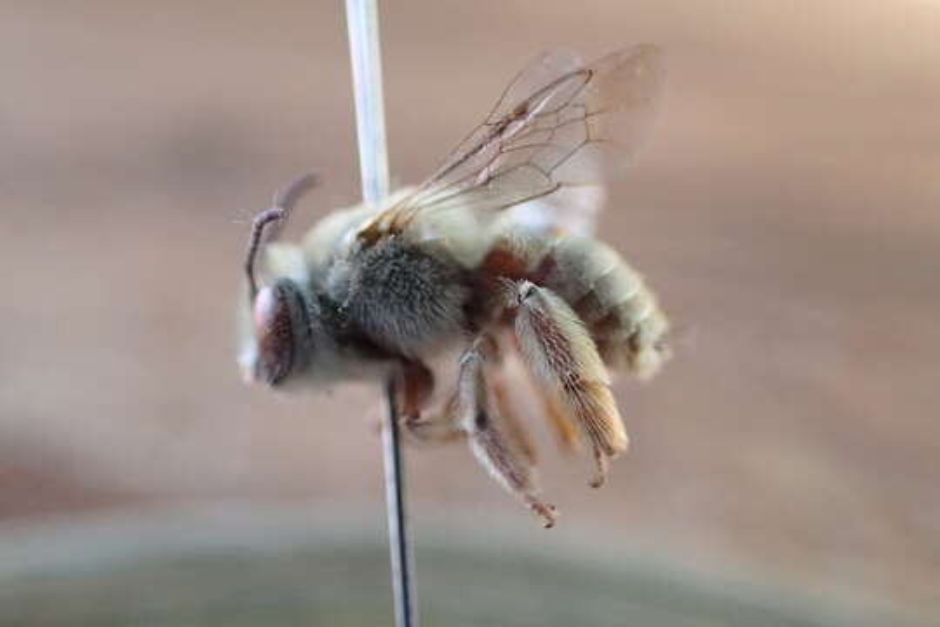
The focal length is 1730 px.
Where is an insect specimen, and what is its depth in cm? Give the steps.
Pixel: (481, 276)
Edges: (275, 387), (662, 74)
Size in pixels = sqrt((662 - 275)**2 + (387 - 74)**2) = 498 px
Real size ~ 1.2 cm
Depth = focal length * real size / size in pixels = 1730 * 1.2 / 498 = 4.2 cm
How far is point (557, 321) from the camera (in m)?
0.041
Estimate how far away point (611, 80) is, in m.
0.042
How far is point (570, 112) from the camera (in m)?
0.042
